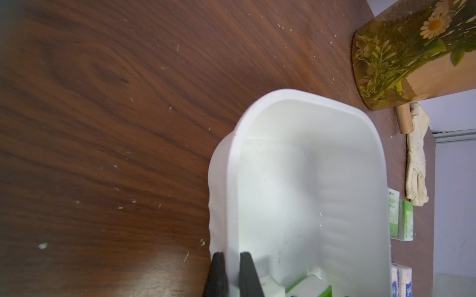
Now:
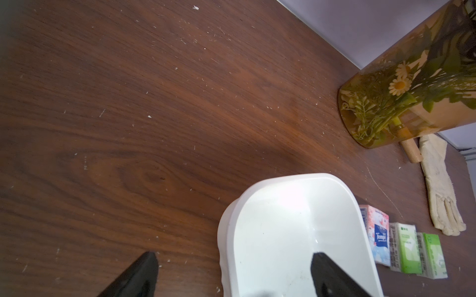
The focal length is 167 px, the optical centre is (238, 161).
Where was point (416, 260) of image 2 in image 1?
[396, 223]
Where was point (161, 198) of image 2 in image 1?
[123, 110]
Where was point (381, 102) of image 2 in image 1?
[402, 50]
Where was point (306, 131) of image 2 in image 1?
[317, 72]
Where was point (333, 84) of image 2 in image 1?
[350, 26]
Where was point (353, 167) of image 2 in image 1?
hidden
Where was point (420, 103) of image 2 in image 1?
[448, 54]
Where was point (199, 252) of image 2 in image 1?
[179, 193]
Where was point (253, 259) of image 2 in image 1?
[248, 209]
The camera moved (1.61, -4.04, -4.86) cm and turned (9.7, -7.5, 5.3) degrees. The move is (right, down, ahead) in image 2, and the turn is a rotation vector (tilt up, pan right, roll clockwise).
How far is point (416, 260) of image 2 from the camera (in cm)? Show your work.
Same point in image 1: (396, 223)
Lens distortion: small, but non-square pixels can throw off triangulation
Depth ~ 27.9 cm
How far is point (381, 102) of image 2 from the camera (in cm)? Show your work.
Same point in image 1: (402, 50)
Lens distortion: small, but non-square pixels can throw off triangulation
Depth ~ 27.9 cm
